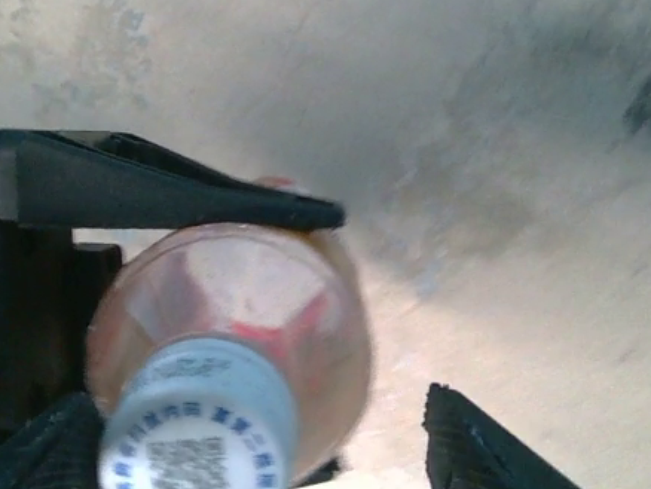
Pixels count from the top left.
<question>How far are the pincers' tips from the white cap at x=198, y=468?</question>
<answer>roughly 1.4 centimeters</answer>
